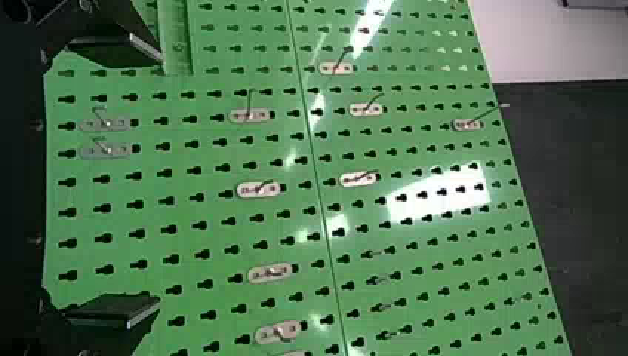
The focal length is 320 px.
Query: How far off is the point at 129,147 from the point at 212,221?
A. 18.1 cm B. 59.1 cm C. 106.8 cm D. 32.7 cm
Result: A
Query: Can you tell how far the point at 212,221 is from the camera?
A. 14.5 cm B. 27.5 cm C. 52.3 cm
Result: C
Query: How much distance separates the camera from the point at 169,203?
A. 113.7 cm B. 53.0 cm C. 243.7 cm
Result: B
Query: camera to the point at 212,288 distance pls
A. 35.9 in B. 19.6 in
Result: B
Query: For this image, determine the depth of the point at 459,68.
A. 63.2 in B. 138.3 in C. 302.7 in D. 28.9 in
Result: D
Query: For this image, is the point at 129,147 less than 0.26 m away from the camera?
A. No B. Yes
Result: A
